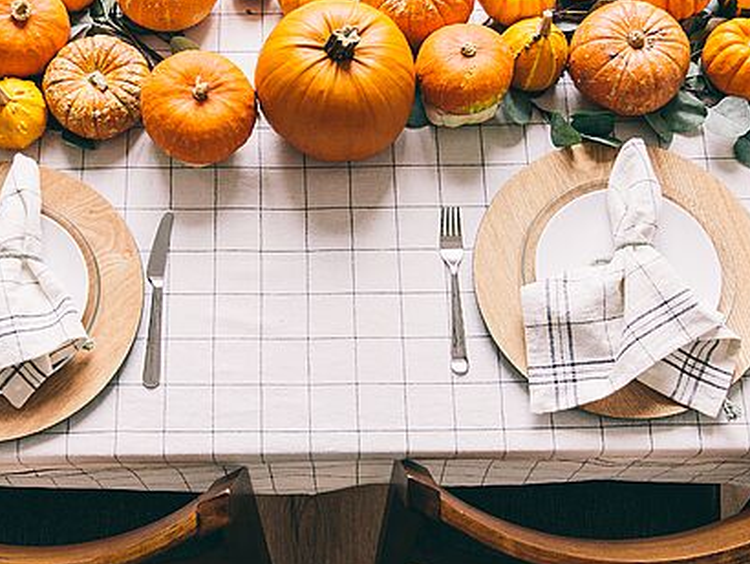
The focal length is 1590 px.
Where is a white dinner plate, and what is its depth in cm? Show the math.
Location: (599, 242)
Endpoints: (542, 229), (719, 259)
Size in the image = √((719 − 542)² + (259 − 229)²) = 180 px
Actual size ≈ 20.0 cm
Depth = focal length × actual size / size in the image = 1590 × 20.0 / 180 = 176.7 cm
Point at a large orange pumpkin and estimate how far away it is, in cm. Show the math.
Location: (337, 79)
Endpoints: (302, 6), (370, 154)
Size in the image = √((370 − 302)² + (154 − 6)²) = 163 px
Actual size ≈ 17.5 cm
Depth = focal length × actual size / size in the image = 1590 × 17.5 / 163 = 170.7 cm
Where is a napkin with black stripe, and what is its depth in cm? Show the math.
Location: (626, 315)
Endpoints: (626, 143), (626, 385)
Size in the image = 385 − 143 = 242 px
Actual size ≈ 25.7 cm
Depth = focal length × actual size / size in the image = 1590 × 25.7 / 242 = 168.9 cm
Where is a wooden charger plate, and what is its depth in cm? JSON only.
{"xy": [586, 176], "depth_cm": 181.0}
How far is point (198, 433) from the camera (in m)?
1.70
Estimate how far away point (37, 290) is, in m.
1.72
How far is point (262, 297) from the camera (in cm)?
176.3
